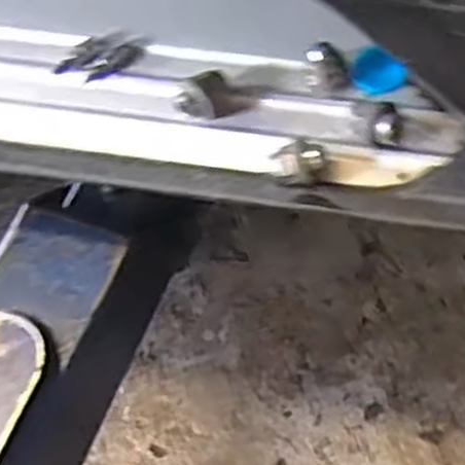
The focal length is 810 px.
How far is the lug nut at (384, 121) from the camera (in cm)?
48.6
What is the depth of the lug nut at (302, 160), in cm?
47.8
